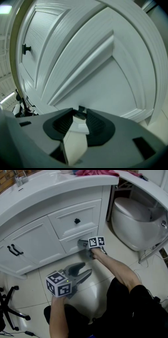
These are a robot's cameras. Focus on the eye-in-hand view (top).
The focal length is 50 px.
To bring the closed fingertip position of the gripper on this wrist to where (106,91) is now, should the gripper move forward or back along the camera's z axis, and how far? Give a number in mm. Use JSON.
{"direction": "back", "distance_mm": 27}

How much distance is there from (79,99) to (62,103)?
6.0 centimetres

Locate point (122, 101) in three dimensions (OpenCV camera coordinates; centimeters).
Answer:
(7.3, 3.3, 8.0)

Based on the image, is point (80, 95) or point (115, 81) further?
point (80, 95)

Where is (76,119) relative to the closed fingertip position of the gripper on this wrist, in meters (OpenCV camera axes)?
(-0.007, 0.068, 0.039)

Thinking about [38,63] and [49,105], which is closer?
[38,63]

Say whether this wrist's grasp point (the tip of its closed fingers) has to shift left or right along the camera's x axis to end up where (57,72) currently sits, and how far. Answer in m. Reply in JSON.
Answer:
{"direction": "left", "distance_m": 0.028}

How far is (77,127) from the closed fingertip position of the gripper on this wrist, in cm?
17.1

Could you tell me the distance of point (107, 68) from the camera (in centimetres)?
6.3

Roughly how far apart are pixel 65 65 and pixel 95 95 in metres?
0.069

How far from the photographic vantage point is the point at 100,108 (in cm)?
10.0

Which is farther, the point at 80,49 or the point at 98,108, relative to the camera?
the point at 98,108

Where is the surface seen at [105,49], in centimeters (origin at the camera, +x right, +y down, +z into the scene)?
(2.4, -3.8, 4.7)

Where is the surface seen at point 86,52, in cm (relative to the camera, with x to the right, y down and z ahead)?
(0.4, -3.7, 5.2)

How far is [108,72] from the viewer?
0.065m

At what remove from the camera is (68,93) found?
102 mm

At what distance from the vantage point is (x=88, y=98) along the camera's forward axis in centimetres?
9.5

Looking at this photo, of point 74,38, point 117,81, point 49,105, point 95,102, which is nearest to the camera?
point 74,38

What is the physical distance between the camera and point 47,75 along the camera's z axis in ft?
0.276

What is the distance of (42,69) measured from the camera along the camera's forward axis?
80 millimetres

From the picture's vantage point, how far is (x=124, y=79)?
64mm

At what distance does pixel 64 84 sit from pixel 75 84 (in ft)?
0.063

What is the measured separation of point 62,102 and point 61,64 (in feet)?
0.333

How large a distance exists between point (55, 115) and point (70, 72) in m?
0.067

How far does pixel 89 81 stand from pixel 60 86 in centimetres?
5.3

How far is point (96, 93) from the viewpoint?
85mm

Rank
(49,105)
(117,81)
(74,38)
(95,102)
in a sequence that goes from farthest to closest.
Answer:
(49,105) → (95,102) → (117,81) → (74,38)
